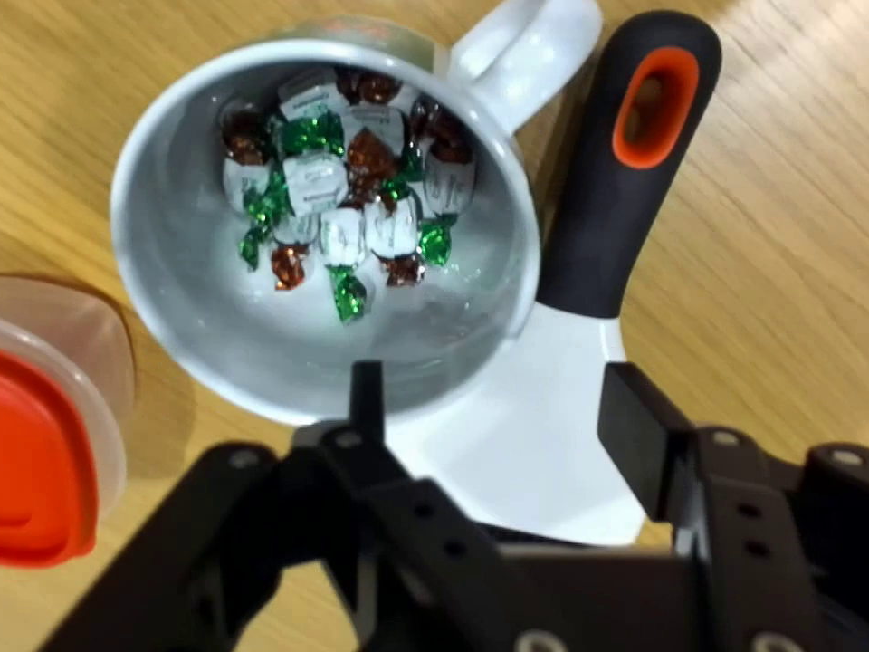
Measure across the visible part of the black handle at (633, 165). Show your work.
True size ≈ 3.5 cm
Endpoints: (572, 144), (672, 179)
Apparent size = √((672 - 572)² + (179 - 144)²) = 106 px
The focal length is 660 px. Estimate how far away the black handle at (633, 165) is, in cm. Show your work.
Distance from the camera = focal length · true size / apparent size = 660 · 3.5 / 106 = 21.8 cm
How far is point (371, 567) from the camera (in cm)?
10.1
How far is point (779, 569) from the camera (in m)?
0.083
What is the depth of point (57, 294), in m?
0.298
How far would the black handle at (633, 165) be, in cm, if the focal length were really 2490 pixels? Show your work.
Distance from the camera = focal length · true size / apparent size = 2490 · 3.5 / 106 = 82.2 cm
